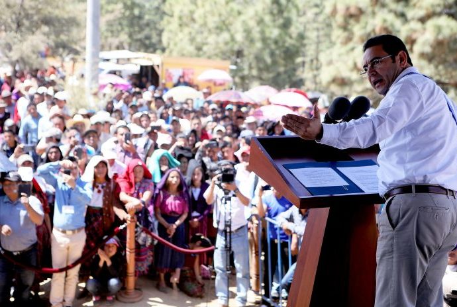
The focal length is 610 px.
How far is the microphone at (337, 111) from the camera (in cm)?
303.3
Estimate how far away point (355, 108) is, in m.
3.203
